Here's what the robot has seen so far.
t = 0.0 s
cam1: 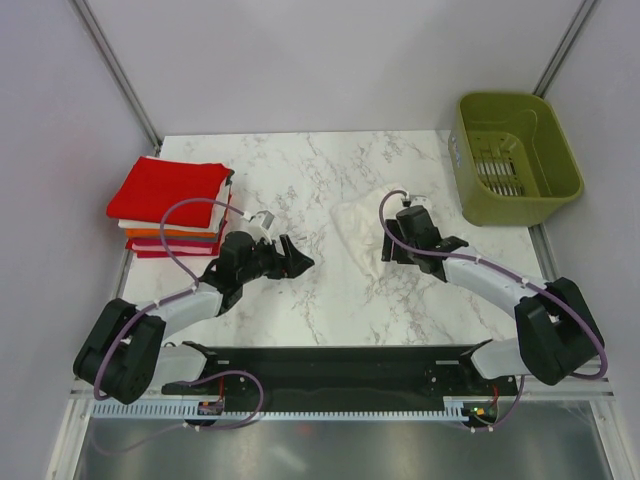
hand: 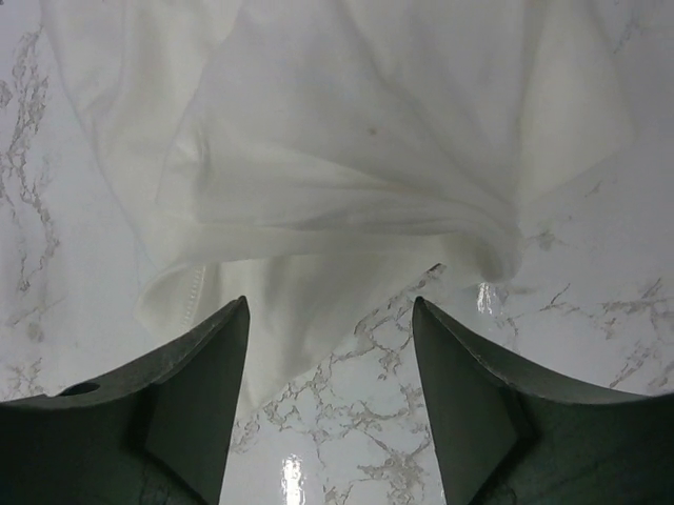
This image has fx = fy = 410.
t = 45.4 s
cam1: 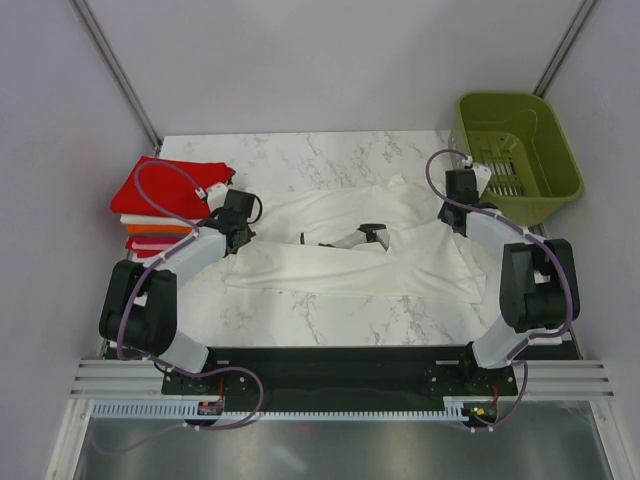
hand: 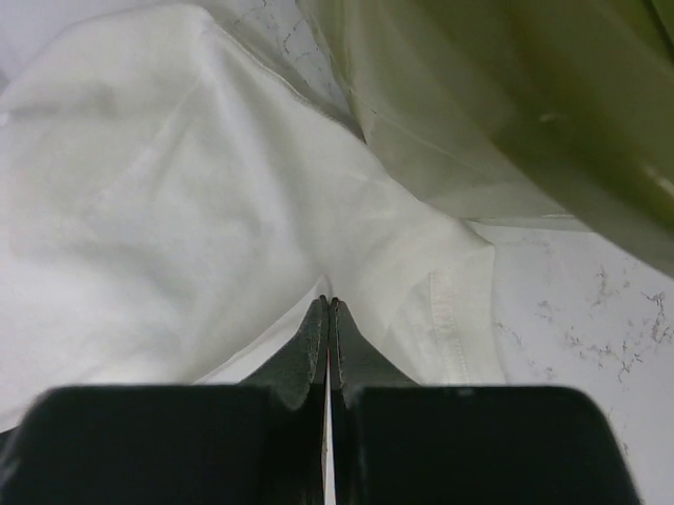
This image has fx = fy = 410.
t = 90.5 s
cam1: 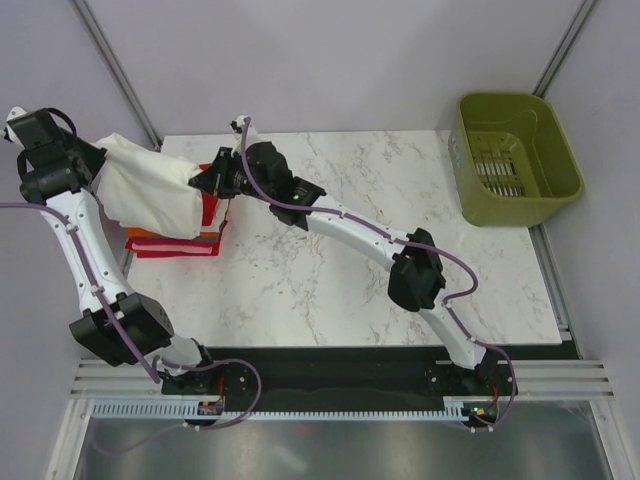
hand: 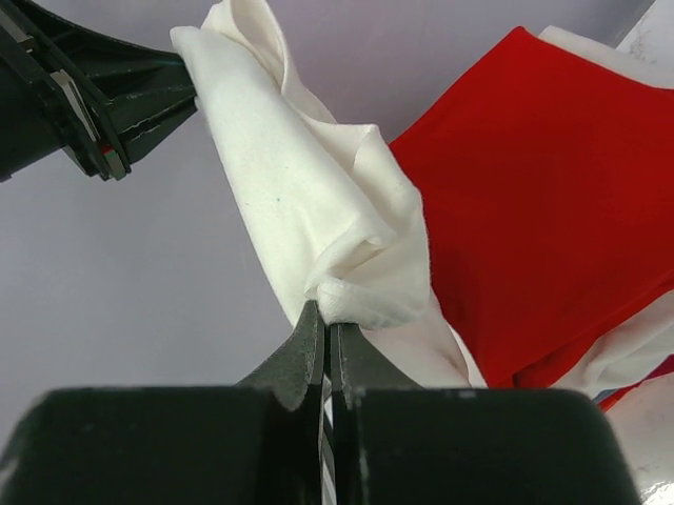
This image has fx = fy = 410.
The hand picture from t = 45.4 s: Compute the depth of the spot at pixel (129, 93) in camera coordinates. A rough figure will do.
197 millimetres
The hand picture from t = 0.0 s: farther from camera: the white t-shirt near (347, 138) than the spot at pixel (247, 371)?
no
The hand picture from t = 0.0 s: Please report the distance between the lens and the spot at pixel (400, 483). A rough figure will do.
217 millimetres
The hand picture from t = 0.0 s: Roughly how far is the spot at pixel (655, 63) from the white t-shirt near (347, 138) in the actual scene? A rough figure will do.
131 millimetres
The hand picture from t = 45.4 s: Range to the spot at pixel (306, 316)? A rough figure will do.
127 millimetres
